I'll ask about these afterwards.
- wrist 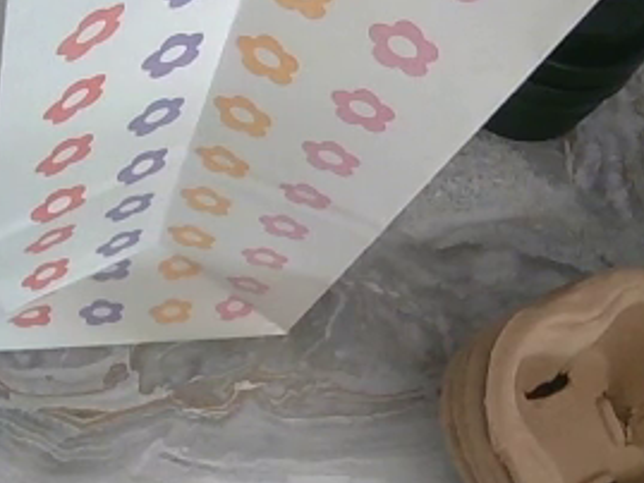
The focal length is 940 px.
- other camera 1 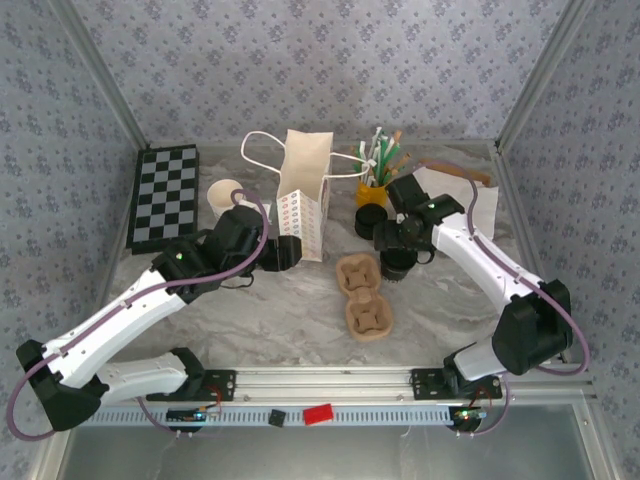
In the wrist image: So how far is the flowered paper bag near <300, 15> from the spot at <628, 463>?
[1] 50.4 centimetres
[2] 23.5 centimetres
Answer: 2
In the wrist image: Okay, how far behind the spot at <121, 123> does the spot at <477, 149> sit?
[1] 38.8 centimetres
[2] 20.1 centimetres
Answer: 2
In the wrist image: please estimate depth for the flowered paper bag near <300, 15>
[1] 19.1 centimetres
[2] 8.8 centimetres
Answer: 1
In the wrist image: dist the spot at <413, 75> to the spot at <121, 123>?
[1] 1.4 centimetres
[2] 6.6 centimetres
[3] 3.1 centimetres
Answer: 2
